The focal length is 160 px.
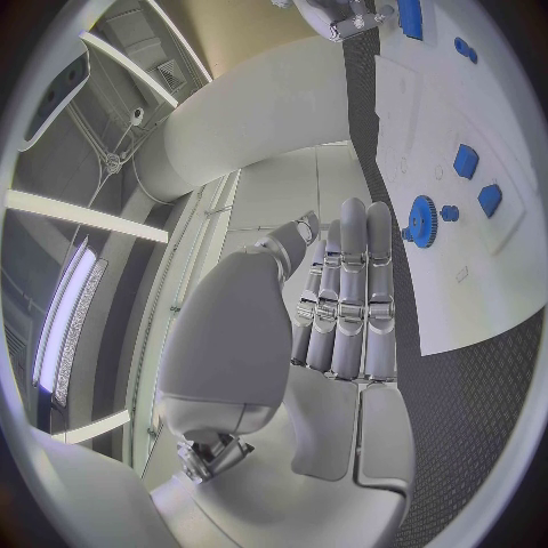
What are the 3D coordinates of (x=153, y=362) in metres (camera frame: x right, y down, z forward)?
(-1.298, 0.734, 1.237)

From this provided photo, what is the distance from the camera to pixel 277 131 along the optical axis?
990mm

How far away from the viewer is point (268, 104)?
831 mm

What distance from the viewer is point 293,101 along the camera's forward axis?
2.613 ft

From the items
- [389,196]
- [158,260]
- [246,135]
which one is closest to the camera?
[389,196]

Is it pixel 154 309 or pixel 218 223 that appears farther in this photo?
pixel 218 223

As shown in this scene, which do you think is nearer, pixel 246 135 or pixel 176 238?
pixel 246 135

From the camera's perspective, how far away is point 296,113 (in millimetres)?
864

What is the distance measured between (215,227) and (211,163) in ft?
2.182

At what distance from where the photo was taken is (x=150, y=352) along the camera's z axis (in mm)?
1220

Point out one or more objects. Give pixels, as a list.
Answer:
- gear [420, 220]

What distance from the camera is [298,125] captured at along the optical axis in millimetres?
933

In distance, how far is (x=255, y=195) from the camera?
1.431m

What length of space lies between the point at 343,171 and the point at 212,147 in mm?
1183

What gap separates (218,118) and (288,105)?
530 mm

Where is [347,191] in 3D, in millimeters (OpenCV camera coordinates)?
(601, -574, 1174)

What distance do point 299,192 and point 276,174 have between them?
1.167 ft

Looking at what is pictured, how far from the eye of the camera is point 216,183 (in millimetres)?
2006
